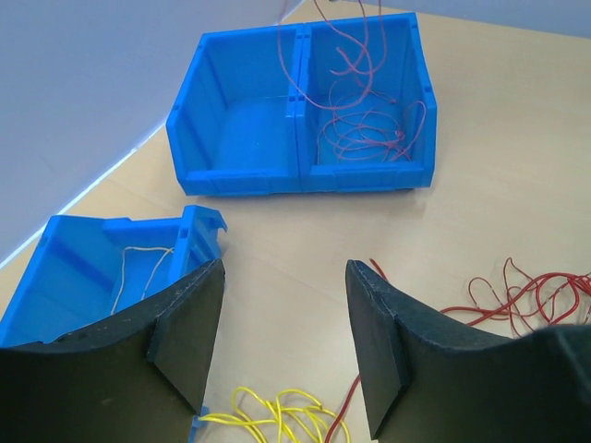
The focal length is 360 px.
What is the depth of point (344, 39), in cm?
50.8
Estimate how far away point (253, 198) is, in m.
0.48
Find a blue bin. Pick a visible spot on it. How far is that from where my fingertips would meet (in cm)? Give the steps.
Where the fingertips would meet: at (283, 266), depth ≈ 14.9 cm
Blue bin: at (243, 128), depth ≈ 55.9 cm
Forward = object depth - fingertip depth = 55.9 - 14.9 = 41.0 cm
Right of the fingertips ≈ -7.9 cm
Down from the fingertips ≈ -16.8 cm
Total distance = √(forward² + right² + down²) = √(41.0² + (-7.9)² + (-16.8)²) = 45.0 cm
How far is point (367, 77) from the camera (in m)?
0.55
